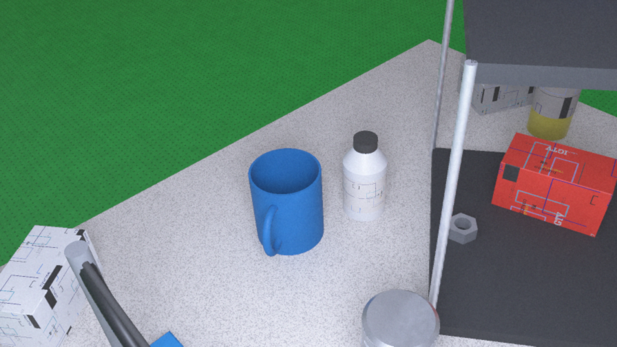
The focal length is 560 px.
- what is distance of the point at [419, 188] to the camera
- Approximately 76.8 centimetres.
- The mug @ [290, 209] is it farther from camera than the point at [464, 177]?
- No.
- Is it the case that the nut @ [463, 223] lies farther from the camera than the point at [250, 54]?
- No.
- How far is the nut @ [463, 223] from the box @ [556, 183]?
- Approximately 11.5 centimetres.
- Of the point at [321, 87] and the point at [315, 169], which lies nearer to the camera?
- The point at [315, 169].
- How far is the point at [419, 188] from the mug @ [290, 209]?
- Approximately 21.9 centimetres.
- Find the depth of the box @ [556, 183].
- Approximately 64.9 centimetres.
